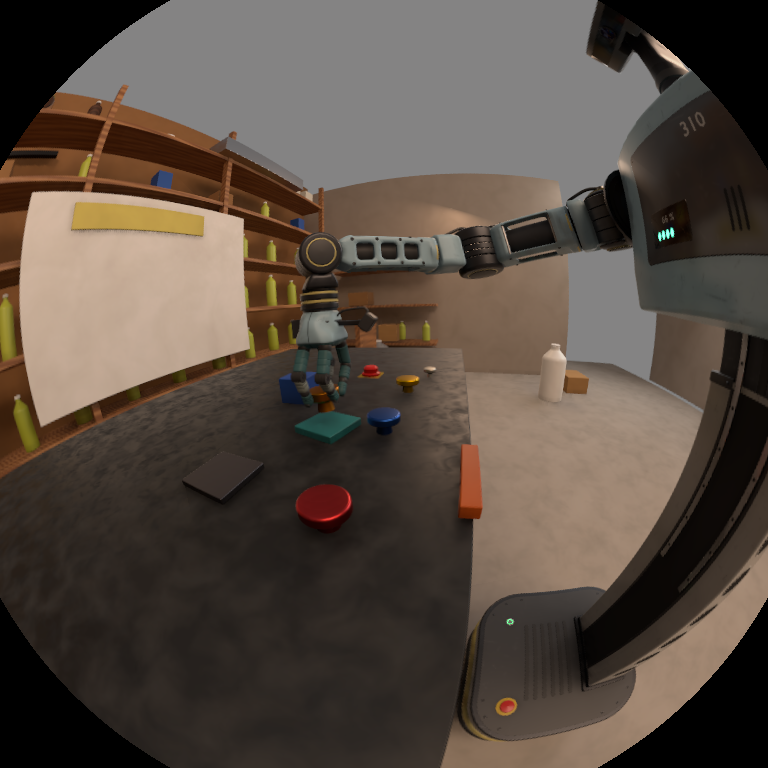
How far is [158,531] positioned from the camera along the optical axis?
0.190 metres

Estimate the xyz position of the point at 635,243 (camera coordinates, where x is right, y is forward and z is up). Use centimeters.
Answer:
(32.4, 19.5, 18.1)

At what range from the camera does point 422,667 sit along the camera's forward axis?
0.099 m

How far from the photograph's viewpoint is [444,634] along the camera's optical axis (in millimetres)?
123

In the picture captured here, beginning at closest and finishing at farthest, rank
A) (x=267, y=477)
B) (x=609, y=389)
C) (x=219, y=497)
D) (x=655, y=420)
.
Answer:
(x=219, y=497)
(x=267, y=477)
(x=655, y=420)
(x=609, y=389)

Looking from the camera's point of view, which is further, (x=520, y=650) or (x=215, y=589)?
(x=520, y=650)

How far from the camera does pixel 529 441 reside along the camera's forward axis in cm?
174.3

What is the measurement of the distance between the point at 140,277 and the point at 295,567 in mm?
1749

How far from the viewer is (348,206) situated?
343.4 cm

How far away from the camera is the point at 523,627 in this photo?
0.394 meters

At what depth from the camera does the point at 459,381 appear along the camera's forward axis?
70.8 centimetres

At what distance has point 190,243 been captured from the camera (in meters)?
1.291

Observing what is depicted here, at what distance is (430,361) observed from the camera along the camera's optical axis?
96.8 cm

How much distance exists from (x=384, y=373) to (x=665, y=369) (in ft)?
15.605

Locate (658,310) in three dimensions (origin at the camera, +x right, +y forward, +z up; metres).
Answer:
(0.297, 0.167, 0.079)

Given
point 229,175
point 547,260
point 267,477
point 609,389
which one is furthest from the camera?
point 547,260

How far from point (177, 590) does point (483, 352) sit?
3.863m

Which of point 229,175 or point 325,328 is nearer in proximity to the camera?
point 325,328

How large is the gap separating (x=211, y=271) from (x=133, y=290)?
2.175 ft

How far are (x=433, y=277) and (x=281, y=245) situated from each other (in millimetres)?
2228

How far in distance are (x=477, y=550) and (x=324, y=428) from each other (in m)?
0.940

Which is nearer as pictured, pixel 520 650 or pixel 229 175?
pixel 520 650

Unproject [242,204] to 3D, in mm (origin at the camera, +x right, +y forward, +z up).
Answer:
(-1703, 2354, 2160)
